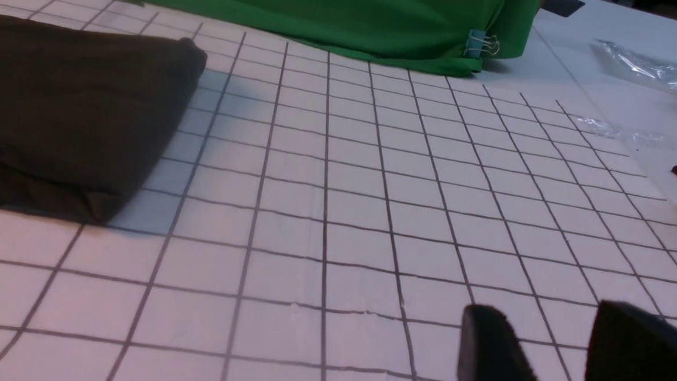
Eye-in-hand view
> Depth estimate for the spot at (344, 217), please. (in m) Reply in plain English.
The distance from the camera to the spot at (344, 217) is 0.377 metres.
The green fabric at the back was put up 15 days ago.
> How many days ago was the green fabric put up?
15 days ago
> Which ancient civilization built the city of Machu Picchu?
Machu Picchu was built by the Inca in the 15th century.
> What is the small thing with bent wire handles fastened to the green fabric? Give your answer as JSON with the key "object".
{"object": "binder clip"}
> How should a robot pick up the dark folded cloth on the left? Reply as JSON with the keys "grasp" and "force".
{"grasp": "pinch a folded edge or corner and lift slowly", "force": "gentle but firm enough that the fabric doesn't slip"}
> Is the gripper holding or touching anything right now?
No, the gripper's fingers look empty and don't seem to be touching anything.
